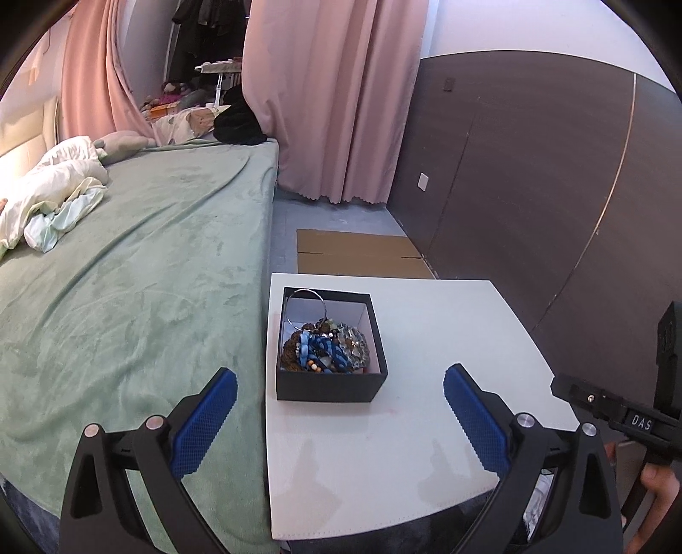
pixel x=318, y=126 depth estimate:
1.358 meters.
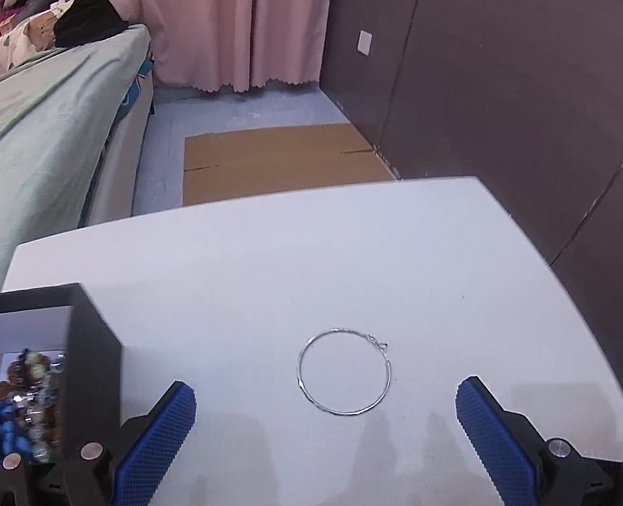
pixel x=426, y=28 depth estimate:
0.752 meters.
